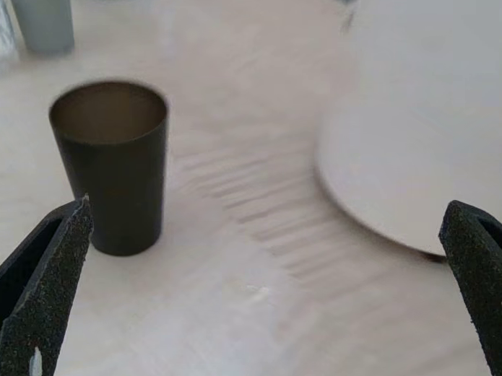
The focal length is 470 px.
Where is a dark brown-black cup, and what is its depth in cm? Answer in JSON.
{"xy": [111, 161], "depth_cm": 29.8}
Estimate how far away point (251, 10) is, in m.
0.738
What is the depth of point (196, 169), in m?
0.455
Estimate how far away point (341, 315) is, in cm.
34.5
